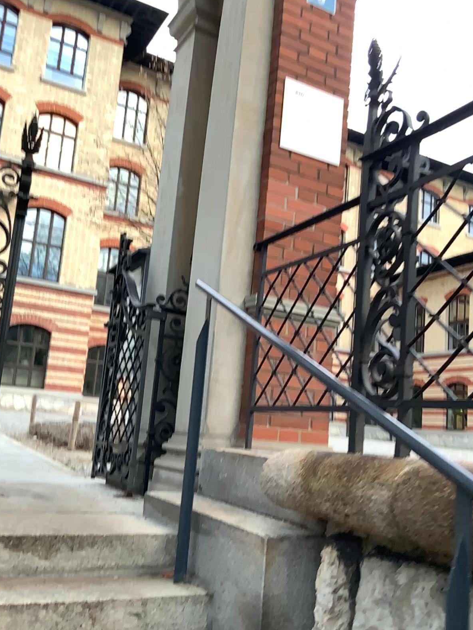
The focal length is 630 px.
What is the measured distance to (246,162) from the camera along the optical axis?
11.5 ft

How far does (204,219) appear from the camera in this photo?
142 inches

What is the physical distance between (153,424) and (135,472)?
297 millimetres

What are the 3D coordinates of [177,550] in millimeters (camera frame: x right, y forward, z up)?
(-230, 2479, -924)

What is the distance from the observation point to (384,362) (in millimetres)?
2013

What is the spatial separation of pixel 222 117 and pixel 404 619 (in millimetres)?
2906

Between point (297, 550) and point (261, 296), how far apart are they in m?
1.48

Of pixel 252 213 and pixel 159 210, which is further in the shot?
pixel 159 210

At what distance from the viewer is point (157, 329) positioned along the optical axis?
386 centimetres

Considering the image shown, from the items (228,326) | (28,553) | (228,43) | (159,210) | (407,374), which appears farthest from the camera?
(159,210)

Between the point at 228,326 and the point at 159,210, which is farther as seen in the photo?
the point at 159,210

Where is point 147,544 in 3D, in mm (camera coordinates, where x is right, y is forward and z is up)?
(-347, 2480, -900)

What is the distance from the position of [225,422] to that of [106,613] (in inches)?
52.1

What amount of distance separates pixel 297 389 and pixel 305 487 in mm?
1177

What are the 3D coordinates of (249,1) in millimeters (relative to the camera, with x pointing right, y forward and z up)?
(76, 3722, 1826)

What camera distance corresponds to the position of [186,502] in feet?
8.47

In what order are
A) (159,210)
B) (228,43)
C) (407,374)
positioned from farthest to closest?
1. (159,210)
2. (228,43)
3. (407,374)

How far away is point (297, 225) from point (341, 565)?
4.77ft

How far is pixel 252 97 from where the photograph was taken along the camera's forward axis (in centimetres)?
360

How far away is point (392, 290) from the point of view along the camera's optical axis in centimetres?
200

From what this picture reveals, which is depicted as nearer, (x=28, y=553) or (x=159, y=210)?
(x=28, y=553)

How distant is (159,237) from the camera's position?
13.8 feet

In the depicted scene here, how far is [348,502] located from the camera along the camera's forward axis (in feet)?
5.44
